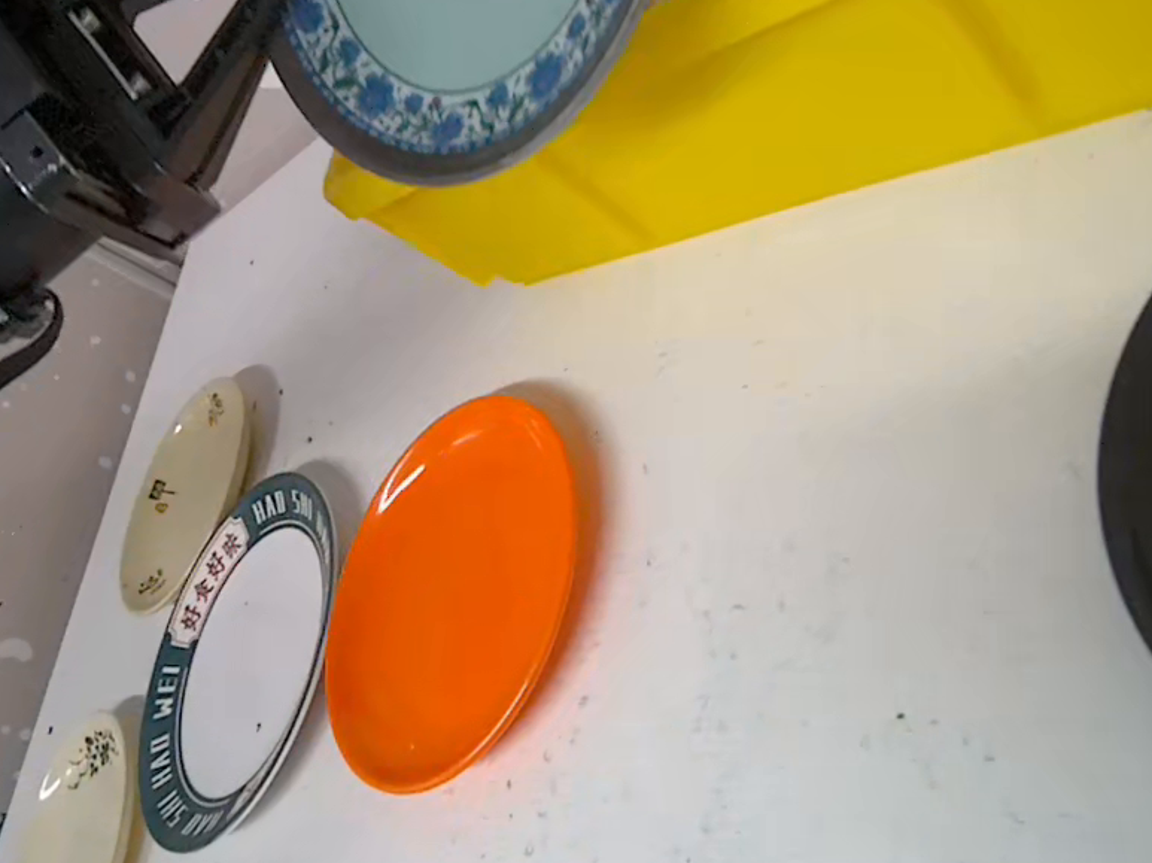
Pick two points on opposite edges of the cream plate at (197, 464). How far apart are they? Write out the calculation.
Actual span ≈ 15.1 cm
Opposite edges: (127, 605), (240, 388)
Span in pixels = sqrt((240 - 127)^2 + (605 - 388)^2) = 245 px
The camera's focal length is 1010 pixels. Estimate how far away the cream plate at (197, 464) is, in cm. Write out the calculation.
Distance from the camera = focal length * actual span / span in pixels = 1010 * 15.1 / 245 = 62.2 cm
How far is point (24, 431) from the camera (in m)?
0.84
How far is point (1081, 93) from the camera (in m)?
0.27
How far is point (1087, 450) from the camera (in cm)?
24.8
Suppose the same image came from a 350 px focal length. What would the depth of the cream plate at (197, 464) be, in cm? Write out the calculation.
Distance from the camera = focal length * actual span / span in pixels = 350 * 15.1 / 245 = 21.6 cm
